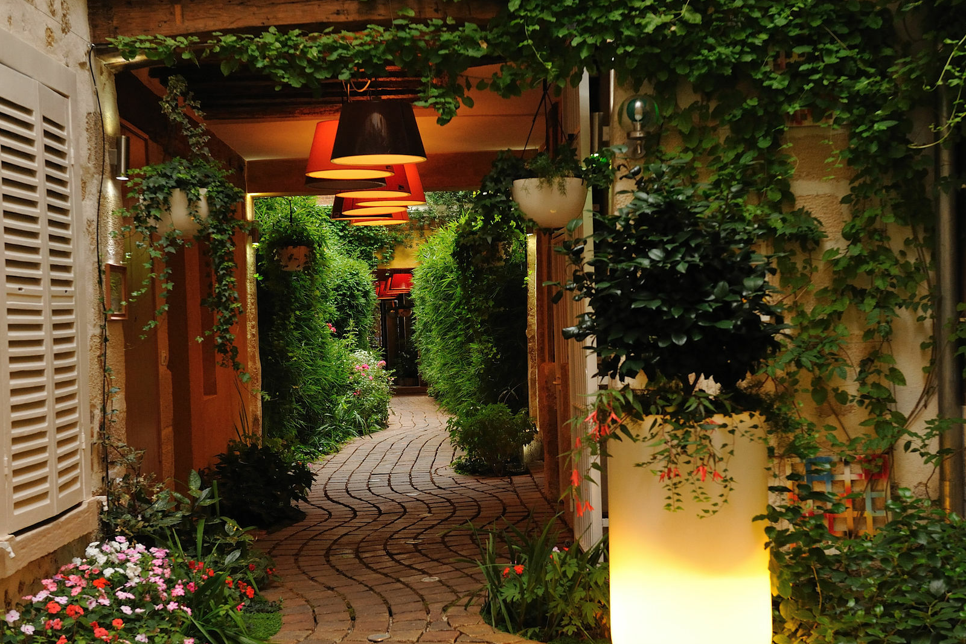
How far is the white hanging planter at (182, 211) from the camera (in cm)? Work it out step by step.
Edge pixels: (160, 215), (208, 215)
Real span: about 26.1 cm
Span in the image = 208 - 160 = 48 px
Focal length: about 980 px
Depth = focal length * real span / span in the image = 980 * 26.1 / 48 = 532.9 cm
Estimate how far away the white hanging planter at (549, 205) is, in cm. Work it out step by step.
Edge pixels: (512, 192), (586, 192)
Real span: about 39.0 cm
Span in the image = 586 - 512 = 74 px
Depth = focal length * real span / span in the image = 980 * 39.0 / 74 = 516.5 cm
